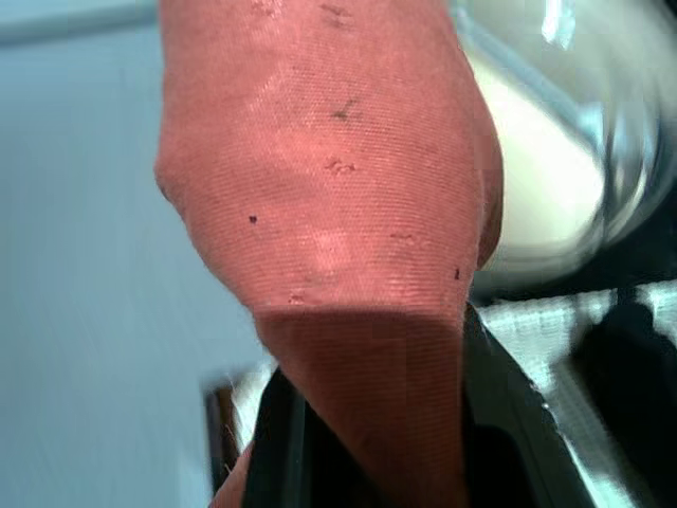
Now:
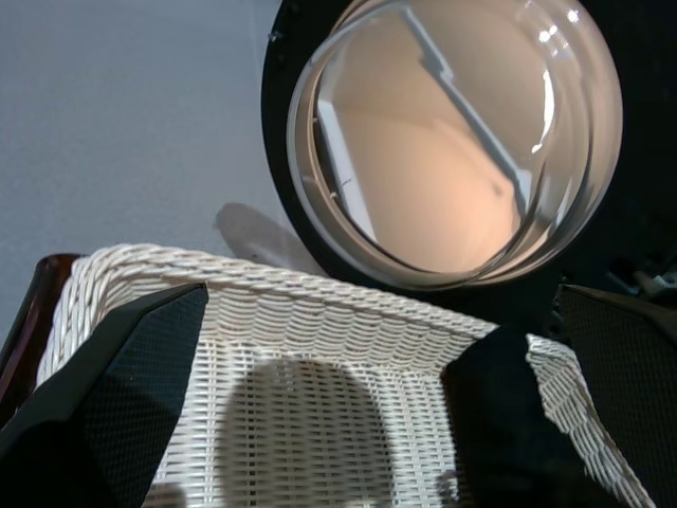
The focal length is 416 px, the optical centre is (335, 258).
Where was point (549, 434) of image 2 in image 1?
out of view
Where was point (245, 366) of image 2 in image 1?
hidden
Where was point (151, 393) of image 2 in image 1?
on the gripper
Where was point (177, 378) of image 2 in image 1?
on the gripper
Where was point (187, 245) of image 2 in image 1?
hidden
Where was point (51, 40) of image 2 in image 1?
[110, 155]
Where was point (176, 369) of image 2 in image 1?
on the gripper
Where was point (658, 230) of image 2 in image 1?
out of view
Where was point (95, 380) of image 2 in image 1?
on the gripper
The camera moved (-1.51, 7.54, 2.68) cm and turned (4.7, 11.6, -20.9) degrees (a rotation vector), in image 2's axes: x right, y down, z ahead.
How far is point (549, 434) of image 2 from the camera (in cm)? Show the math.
In image 1: out of view, so can't triangulate
Estimated depth: about 30.2 cm
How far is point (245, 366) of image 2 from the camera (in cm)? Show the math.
In image 1: hidden, so can't triangulate
Estimated depth: about 25.7 cm
